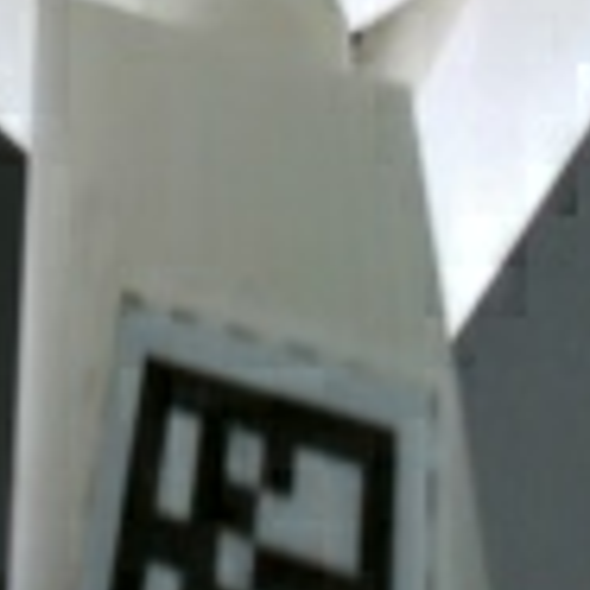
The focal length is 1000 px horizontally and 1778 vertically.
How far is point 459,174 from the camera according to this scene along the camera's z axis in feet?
0.481

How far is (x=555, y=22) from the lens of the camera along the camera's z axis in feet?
0.442

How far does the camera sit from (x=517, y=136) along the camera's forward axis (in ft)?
0.468

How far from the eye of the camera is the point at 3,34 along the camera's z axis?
0.145m

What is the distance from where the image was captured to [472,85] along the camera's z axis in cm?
14.0

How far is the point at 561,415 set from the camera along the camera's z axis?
20.3cm
